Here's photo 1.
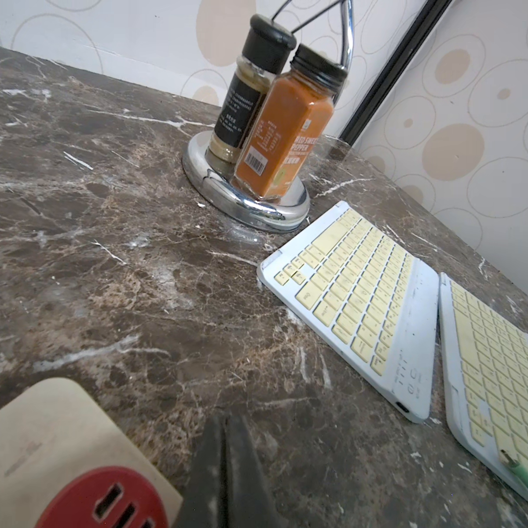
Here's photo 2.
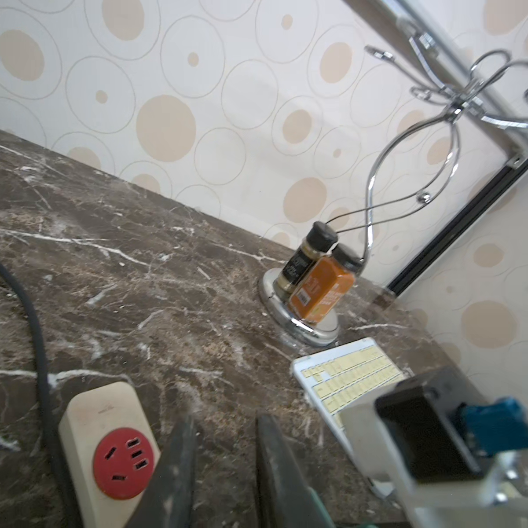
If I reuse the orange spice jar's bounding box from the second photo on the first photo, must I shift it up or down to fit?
Up

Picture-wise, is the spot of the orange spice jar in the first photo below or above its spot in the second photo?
Above

